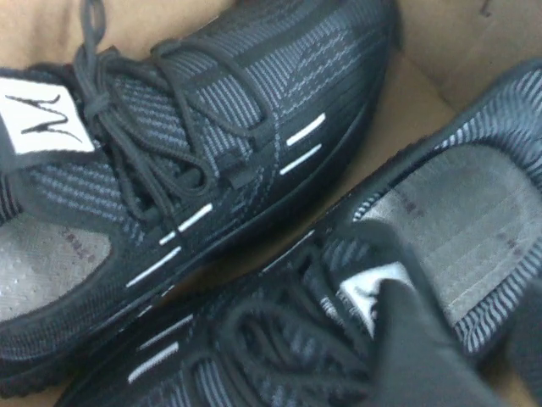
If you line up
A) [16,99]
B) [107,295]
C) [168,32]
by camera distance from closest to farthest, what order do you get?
[16,99], [107,295], [168,32]

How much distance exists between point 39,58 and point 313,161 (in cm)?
12.4

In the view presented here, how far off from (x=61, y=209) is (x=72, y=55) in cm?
8.0

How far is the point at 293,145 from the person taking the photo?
227 mm

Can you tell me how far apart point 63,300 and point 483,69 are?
20.9 cm

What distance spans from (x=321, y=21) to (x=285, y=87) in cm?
4.3

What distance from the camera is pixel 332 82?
0.237 m

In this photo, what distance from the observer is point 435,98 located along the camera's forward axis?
10.88 inches

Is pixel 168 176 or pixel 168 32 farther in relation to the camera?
pixel 168 32

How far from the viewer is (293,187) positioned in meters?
0.244

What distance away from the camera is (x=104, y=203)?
7.07 inches

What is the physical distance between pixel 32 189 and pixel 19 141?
0.016 meters

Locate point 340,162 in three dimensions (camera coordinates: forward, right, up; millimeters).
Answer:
(260, 37, 24)

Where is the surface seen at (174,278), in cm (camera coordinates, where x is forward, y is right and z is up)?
(22.5, -4.1, -3.0)

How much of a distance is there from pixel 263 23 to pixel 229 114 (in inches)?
2.25

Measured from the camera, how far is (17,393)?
24.0 centimetres

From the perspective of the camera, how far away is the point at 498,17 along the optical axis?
0.215 metres

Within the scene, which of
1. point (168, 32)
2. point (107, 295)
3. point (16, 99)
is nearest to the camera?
point (16, 99)

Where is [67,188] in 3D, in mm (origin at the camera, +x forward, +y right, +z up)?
(173, -67, 7)

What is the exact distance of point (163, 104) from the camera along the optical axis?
0.199 meters

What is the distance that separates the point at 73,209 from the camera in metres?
0.173

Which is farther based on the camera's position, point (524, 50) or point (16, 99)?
point (524, 50)
